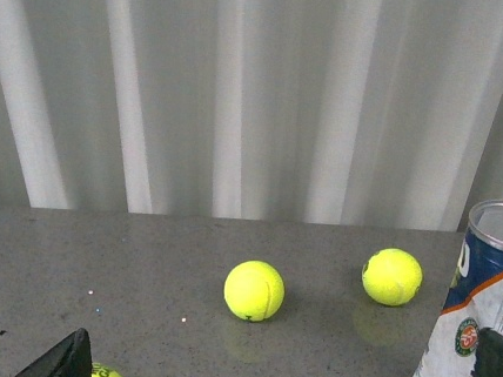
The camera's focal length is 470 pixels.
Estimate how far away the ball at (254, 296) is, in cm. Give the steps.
Real span ≈ 6.6 cm
Opposite edges: (254, 261), (254, 321)
Apparent span = 321 − 261 = 60 px
Depth = focal length × real span / apparent span = 470 × 6.6 / 60 = 51.7 cm
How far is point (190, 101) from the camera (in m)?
0.666
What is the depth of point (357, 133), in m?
0.663
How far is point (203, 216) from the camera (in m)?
0.755
